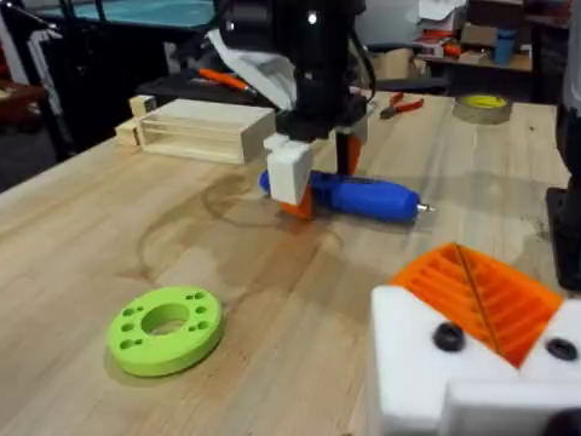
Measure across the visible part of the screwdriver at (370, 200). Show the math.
Actual size ~ 4.1 cm
Edge pixels: (368, 216), (373, 181)
Apparent size = sqrt((373 - 368)**2 + (216 - 181)**2) = 35 px
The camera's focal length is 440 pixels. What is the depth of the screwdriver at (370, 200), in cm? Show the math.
Depth = focal length * actual size / apparent size = 440 * 4.1 / 35 = 51.5 cm
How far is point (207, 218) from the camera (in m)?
0.531
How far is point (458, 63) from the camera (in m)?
1.903
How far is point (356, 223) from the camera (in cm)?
52.2
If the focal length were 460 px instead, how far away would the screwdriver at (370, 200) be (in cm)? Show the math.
Depth = focal length * actual size / apparent size = 460 * 4.1 / 35 = 53.9 cm
